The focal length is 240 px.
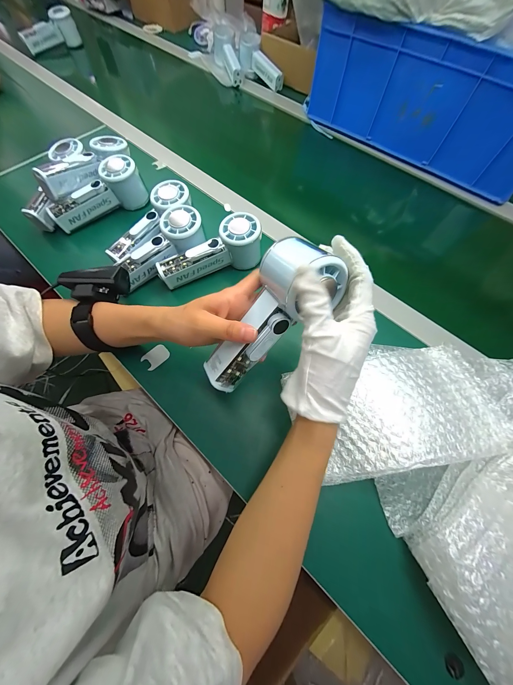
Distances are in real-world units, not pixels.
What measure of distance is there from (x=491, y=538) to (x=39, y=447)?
37.3 cm

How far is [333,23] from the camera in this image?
1.413ft

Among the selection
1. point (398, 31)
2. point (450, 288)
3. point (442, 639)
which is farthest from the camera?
point (450, 288)

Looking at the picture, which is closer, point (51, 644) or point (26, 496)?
point (51, 644)

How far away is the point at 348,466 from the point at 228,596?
15.4cm

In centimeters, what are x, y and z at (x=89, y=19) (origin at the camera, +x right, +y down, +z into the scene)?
(-55.9, -108.2, 79.4)

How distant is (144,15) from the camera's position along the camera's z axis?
2.396 feet

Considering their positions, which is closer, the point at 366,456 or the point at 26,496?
the point at 26,496

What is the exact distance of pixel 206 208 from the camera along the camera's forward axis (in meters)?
0.438

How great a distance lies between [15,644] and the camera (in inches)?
4.93

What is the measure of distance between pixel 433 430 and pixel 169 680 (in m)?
0.282

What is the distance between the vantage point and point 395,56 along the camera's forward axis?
0.424 m

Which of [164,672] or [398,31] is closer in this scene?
[164,672]

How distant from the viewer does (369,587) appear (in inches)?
8.82

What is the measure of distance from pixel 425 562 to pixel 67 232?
0.618m

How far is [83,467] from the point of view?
8.44 inches

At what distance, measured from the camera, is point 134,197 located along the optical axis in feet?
1.328

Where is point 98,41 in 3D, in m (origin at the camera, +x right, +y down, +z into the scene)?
(-0.557, -1.059, 0.834)

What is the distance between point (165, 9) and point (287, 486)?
1247mm

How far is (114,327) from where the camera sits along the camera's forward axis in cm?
25.4

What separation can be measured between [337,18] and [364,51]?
72mm

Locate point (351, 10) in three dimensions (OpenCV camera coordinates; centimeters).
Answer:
(15.5, -54.1, 38.6)

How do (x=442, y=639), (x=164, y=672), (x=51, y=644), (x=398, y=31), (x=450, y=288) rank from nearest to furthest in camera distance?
(x=51, y=644) → (x=164, y=672) → (x=442, y=639) → (x=398, y=31) → (x=450, y=288)
